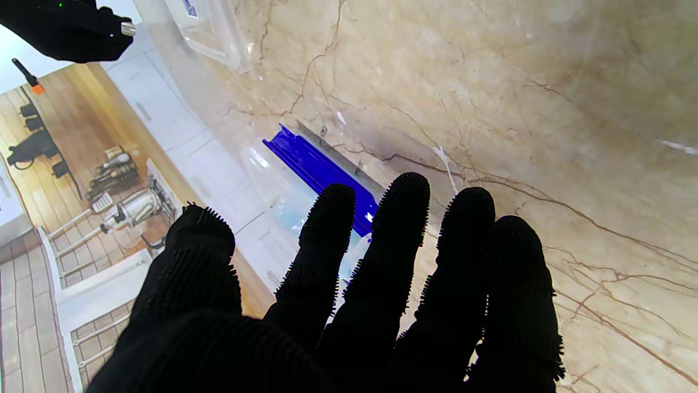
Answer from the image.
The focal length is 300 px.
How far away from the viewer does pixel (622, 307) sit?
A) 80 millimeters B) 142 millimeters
B)
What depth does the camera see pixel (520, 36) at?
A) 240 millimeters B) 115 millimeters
B)
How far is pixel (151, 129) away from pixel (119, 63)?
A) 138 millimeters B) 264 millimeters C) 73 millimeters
B)
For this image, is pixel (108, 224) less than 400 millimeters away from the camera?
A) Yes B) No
B)
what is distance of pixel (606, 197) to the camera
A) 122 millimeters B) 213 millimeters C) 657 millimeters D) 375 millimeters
A)
